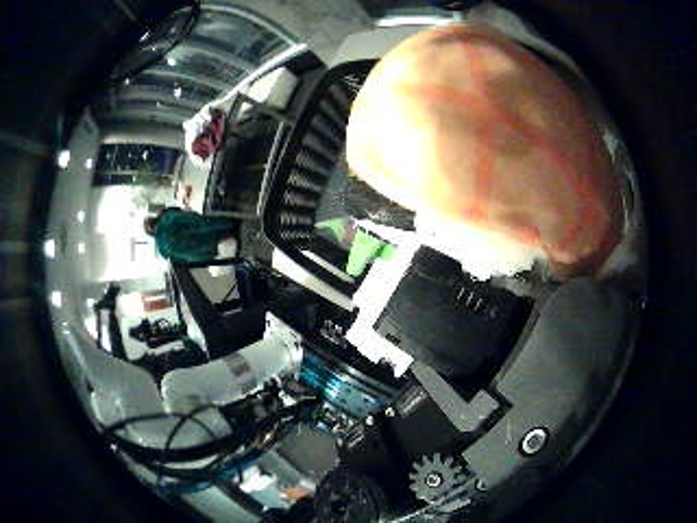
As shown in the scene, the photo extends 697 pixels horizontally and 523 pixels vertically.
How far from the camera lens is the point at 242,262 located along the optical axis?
1211mm

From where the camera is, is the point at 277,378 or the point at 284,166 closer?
the point at 284,166

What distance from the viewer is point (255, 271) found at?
3.864 ft

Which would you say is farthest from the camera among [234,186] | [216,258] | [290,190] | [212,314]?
[234,186]

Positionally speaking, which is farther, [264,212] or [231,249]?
[231,249]

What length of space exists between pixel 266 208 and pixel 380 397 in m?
0.455

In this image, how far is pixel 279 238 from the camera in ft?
0.979

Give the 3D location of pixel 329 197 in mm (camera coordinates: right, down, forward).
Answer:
(-35, -139, 368)

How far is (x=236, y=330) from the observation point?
49.4cm

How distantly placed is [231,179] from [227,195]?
22.3 centimetres

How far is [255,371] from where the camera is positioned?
293mm

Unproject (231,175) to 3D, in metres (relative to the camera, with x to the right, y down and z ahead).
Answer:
(-1.595, -1.152, 1.867)

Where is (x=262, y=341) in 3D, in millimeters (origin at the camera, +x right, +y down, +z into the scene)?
(-218, 221, 374)

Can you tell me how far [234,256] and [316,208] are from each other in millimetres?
1901

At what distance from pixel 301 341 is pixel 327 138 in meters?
0.471

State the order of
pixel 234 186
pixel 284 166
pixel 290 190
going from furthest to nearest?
pixel 234 186 → pixel 290 190 → pixel 284 166

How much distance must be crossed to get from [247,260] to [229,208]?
119.0 cm

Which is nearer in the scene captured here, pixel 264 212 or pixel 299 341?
pixel 264 212

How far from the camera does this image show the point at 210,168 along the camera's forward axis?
0.850 metres

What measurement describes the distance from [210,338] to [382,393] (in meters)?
0.534

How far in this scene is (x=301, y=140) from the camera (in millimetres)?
260

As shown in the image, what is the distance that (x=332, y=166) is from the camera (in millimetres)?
357

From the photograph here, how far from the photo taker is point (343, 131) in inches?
12.66
